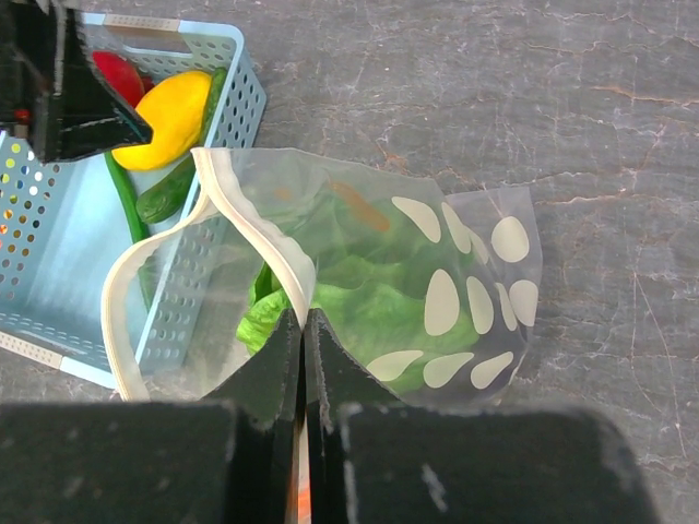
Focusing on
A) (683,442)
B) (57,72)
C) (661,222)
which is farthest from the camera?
(661,222)

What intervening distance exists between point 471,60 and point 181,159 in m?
0.279

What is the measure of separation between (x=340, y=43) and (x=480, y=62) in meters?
0.130

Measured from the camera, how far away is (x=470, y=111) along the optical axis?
0.411 m

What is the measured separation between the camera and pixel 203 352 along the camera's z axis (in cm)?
40.0

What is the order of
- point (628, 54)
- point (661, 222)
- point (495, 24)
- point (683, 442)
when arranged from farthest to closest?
point (495, 24) > point (628, 54) > point (661, 222) > point (683, 442)

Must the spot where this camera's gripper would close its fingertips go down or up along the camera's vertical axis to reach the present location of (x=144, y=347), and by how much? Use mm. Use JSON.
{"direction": "down", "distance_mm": 45}

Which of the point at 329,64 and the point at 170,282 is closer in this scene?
the point at 170,282

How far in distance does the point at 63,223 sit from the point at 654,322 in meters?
0.527

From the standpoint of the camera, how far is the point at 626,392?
1.144 feet

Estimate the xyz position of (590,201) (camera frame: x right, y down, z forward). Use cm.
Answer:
(18.4, -4.7, 38.0)

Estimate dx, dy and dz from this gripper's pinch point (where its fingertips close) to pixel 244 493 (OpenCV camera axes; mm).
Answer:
(5, 3, -108)

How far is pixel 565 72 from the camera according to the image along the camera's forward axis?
1.327 ft

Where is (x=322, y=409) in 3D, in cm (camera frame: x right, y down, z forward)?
(-0.4, 2.4, 7.5)

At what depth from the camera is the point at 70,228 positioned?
455 millimetres

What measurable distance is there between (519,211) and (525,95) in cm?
10.2

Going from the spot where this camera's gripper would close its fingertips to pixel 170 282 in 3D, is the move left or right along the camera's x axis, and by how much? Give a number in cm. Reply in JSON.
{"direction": "left", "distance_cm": 12.0}

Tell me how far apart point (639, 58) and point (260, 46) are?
1.085ft

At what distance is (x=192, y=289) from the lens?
1.235 ft

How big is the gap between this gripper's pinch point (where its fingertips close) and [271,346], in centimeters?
4.1

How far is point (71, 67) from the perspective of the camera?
0.259 metres

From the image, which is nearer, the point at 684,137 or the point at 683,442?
the point at 683,442

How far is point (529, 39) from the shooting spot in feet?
1.364

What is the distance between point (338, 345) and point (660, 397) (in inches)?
12.87

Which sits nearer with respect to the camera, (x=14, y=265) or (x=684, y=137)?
(x=684, y=137)

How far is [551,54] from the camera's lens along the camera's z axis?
1.344ft

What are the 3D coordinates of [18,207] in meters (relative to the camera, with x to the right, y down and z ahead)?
(-0.312, -0.051, 0.417)
